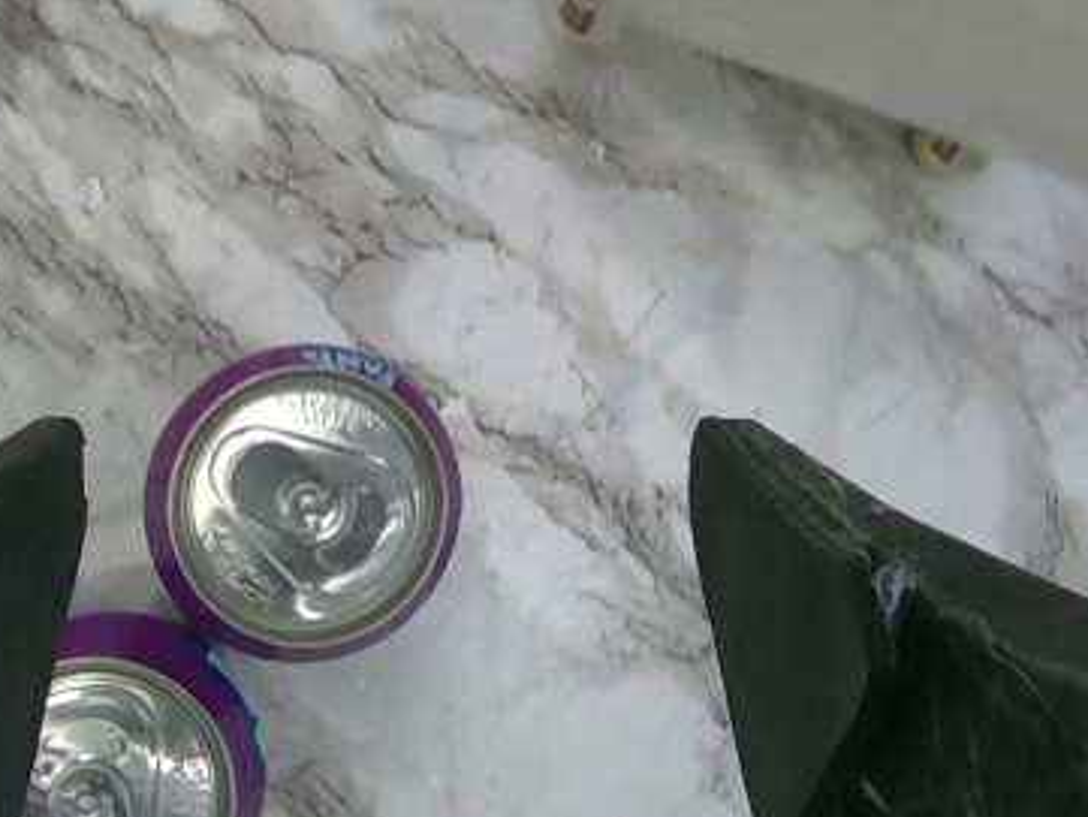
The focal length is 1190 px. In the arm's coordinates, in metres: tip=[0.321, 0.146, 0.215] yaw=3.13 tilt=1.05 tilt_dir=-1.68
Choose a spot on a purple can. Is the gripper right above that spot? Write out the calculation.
Purple can: pixel (305, 489)
Where the gripper would land: (330, 455)
Error right in the picture ≈ -0.005 m
Error up in the picture ≈ -0.006 m
Picture right, in the arm's axes = (cos(yaw), sin(yaw)) = (cos(3.13), sin(3.13)) = (-1.000, 0.012)
Picture up, in the arm's axes = (-sin(yaw), cos(yaw)) = (-0.012, -1.000)
Move = error right × picture right + error up × picture up = -0.005 × (-1.000, 0.012) + (-0.006) × (-0.012, -1.000) = (0.005, 0.006) m
New position = tip + move = (0.321, 0.146) + (0.005, 0.006) = (0.326, 0.152) m
Distance to move = √(0.005² + 0.006²) = 0.008 m
Lined up (within 0.02 m)? 0.008 < 0.02, so yes
